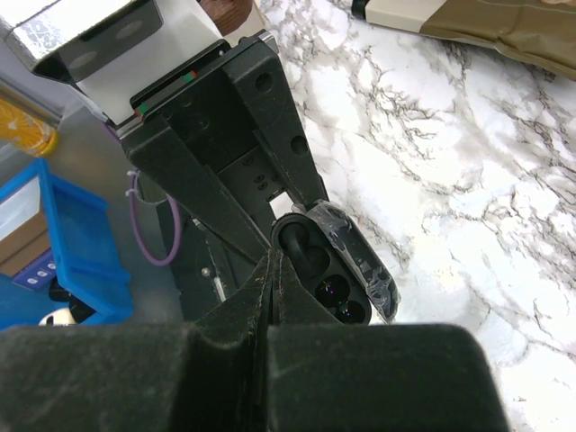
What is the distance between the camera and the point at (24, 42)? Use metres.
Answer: 0.093 metres
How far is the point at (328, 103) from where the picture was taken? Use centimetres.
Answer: 48.2 centimetres
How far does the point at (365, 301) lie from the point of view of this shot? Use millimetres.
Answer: 168 millimetres
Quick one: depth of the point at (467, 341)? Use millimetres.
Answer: 33 millimetres
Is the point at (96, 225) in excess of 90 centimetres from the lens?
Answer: No
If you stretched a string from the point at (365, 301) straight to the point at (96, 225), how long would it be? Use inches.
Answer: 18.3 inches
